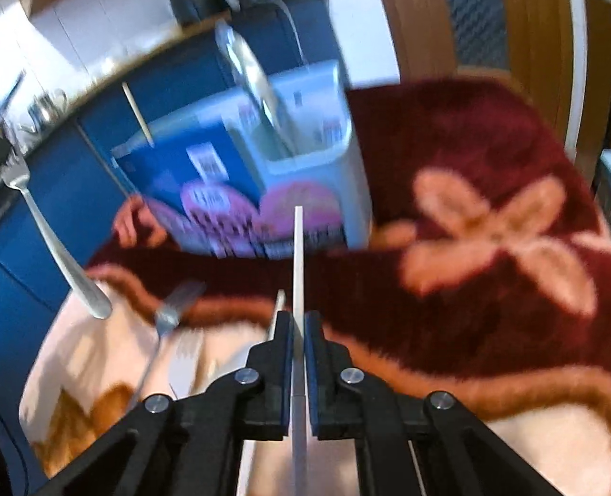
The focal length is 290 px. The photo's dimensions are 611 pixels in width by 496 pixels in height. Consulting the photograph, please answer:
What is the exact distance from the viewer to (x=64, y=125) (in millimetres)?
471

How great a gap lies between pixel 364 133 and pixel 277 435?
0.308 m

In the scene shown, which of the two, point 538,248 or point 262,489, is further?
point 538,248

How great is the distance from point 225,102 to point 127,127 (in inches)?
23.99

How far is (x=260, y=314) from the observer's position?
0.630 feet

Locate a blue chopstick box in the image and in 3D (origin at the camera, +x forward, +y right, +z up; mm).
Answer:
[199, 172], at (173, -67, 48)

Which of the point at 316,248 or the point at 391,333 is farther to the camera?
the point at 316,248

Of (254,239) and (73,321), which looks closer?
(254,239)

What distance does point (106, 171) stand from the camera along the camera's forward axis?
60.4cm

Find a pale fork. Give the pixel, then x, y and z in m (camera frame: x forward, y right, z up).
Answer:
(183, 367), at (0.175, -0.083, -0.082)

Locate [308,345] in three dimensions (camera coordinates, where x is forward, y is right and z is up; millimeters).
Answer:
(97, 1, -34)

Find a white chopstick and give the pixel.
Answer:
(298,258)

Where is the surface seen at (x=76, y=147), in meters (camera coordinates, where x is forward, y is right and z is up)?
(0.518, -0.553, 0.244)

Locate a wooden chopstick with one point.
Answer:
(137, 115)

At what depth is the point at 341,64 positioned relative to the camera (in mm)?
1294

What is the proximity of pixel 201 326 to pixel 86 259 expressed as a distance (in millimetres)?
649

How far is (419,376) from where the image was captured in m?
0.135

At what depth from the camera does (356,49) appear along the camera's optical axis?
1223 millimetres

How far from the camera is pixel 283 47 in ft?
3.155

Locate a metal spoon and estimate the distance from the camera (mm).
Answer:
[252, 77], 181 mm

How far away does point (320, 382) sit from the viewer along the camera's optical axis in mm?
78

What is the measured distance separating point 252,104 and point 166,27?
134.5 cm

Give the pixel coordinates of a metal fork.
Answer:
(56, 248)
